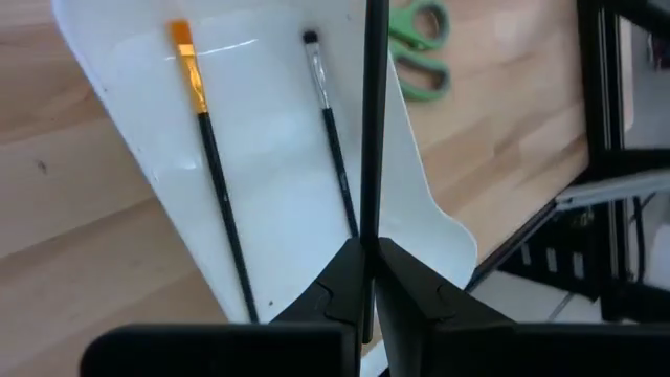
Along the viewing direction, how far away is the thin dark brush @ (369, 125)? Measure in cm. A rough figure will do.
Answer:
Estimated at 10 centimeters.
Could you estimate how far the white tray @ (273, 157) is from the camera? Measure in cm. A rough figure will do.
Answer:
21 centimeters or so.
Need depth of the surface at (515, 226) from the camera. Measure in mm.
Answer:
About 376 millimeters.
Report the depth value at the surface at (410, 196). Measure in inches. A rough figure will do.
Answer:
Approximately 10 inches.
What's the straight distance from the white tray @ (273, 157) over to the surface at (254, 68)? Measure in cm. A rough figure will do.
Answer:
Estimated: 5 centimeters.
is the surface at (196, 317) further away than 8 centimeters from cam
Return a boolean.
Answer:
True
